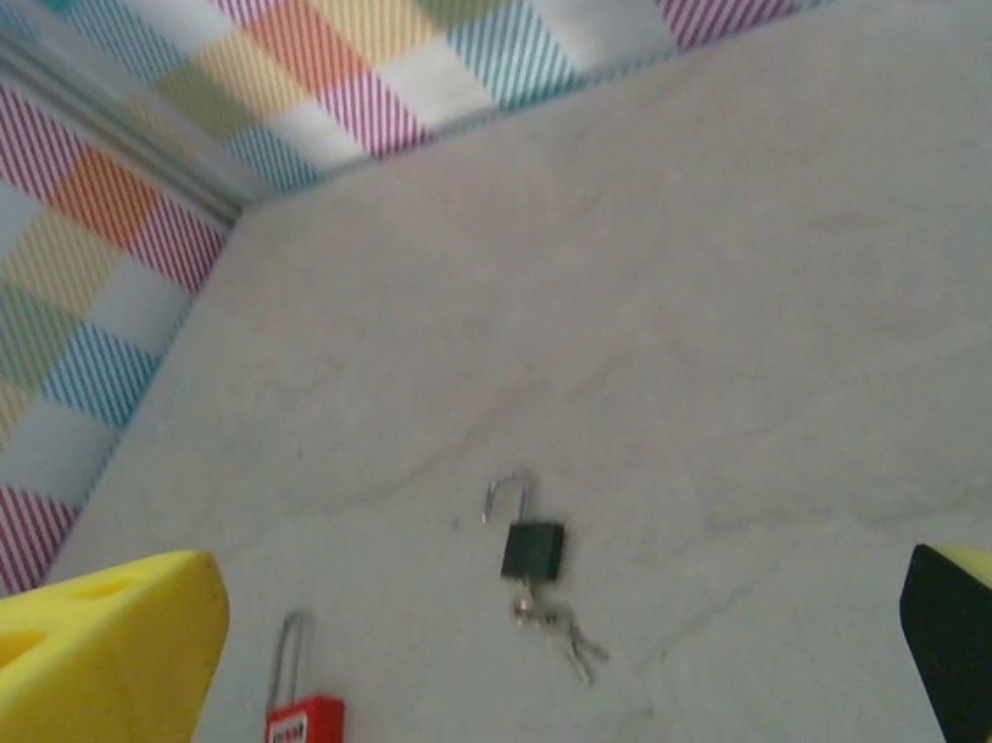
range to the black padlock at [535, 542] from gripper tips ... 26cm
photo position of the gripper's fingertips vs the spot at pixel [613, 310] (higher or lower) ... lower
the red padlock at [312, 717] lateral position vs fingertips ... 13cm left
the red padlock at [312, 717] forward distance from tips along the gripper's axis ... 16cm
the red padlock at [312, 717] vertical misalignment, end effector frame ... 26cm down
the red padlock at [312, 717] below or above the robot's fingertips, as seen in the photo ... below
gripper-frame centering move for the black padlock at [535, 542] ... 1cm left, 17cm down
